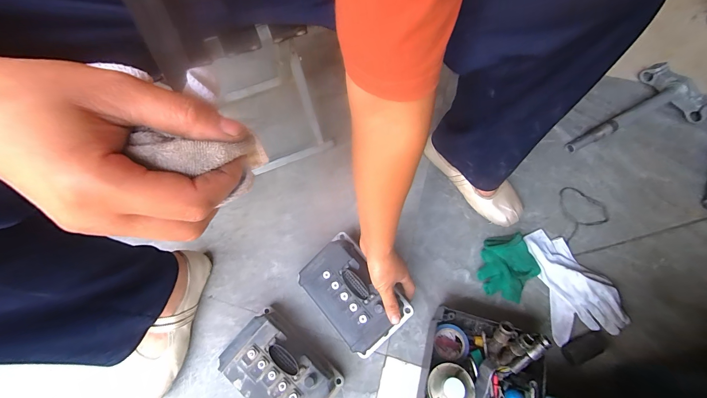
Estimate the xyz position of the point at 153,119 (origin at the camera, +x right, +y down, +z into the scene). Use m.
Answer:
(-0.100, -0.040, 0.153)

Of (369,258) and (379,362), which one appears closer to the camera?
(369,258)

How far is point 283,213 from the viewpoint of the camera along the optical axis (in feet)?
2.121

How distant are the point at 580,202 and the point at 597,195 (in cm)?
4.4

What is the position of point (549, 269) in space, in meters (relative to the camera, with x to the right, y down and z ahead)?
(0.361, 0.129, 0.559)

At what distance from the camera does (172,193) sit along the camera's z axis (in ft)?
0.482

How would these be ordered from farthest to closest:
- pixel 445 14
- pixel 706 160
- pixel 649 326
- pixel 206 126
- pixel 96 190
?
1. pixel 706 160
2. pixel 649 326
3. pixel 445 14
4. pixel 206 126
5. pixel 96 190

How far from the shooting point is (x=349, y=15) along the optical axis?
0.213 m

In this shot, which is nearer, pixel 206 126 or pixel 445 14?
pixel 206 126

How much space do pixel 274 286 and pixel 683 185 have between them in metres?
0.853

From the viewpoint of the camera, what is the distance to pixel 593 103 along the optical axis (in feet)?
2.407

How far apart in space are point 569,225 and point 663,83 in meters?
0.402

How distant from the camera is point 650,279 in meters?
0.564

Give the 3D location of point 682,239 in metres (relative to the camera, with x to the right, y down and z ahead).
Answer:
(0.644, 0.080, 0.594)

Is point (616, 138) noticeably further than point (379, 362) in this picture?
Yes

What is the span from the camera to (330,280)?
509 millimetres

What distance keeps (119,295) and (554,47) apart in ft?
1.827

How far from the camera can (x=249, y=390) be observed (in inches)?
18.16

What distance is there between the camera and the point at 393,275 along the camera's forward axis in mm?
454

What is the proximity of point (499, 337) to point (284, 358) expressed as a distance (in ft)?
1.099

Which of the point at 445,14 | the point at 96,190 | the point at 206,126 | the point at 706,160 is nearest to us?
the point at 96,190

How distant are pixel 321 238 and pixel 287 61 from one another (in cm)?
35.0

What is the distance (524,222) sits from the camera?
24.94 inches
